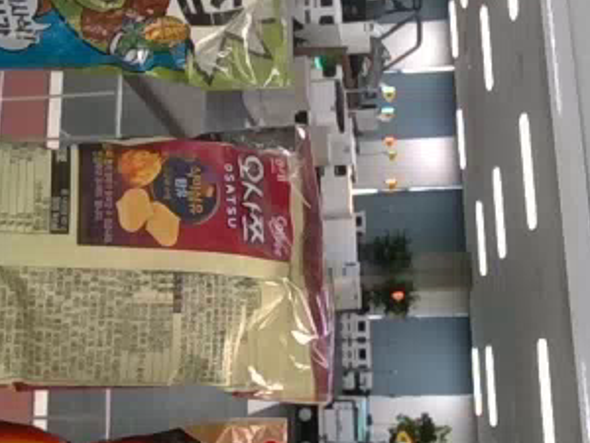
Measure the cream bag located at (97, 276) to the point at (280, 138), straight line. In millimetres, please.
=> about 125 millimetres
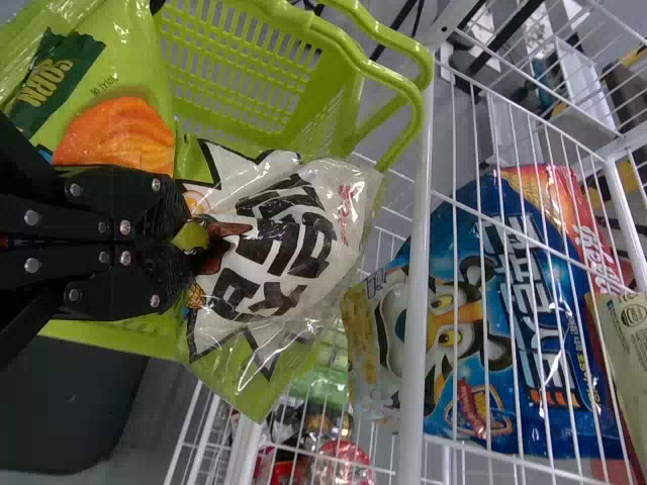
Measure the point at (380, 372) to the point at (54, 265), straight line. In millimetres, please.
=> about 383 millimetres
